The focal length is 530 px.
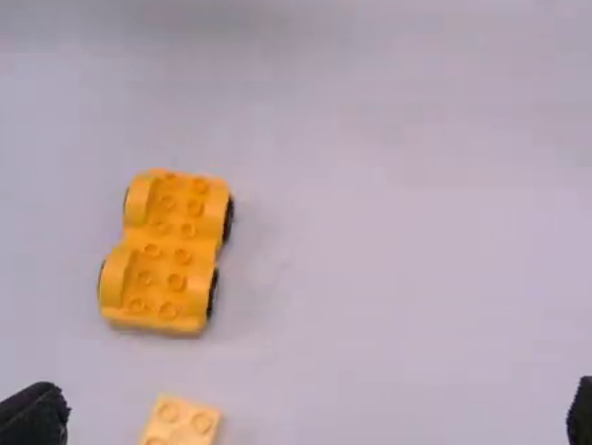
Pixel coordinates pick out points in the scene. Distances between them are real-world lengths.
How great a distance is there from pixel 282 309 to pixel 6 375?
0.146 meters

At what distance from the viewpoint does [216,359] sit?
0.950ft

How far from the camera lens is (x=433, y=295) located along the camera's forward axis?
32.3cm

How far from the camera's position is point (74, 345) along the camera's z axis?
11.21 inches

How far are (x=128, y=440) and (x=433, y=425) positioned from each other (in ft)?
0.521

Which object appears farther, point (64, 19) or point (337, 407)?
point (64, 19)

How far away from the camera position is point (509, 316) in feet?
1.056

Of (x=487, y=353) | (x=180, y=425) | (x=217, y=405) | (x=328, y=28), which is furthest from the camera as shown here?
(x=328, y=28)

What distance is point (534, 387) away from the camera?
11.87 inches

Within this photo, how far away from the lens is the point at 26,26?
0.389 meters

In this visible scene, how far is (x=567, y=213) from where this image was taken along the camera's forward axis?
36.5 centimetres

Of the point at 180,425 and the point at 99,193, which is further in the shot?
the point at 99,193

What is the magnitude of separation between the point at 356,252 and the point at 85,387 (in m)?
0.169

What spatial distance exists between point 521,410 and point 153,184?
0.804ft

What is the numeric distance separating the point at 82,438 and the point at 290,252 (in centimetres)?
14.8

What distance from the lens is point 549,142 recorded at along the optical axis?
1.302ft

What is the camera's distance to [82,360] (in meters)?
0.282

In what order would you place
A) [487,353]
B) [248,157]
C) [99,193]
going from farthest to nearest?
[248,157], [99,193], [487,353]

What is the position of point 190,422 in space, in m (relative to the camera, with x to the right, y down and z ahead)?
(-0.049, 0.094, 0.252)

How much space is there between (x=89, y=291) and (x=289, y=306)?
112mm

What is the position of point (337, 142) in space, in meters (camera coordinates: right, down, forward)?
(0.030, -0.056, 0.371)

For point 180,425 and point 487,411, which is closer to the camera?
point 180,425

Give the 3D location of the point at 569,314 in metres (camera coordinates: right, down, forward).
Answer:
(0.173, 0.059, 0.327)
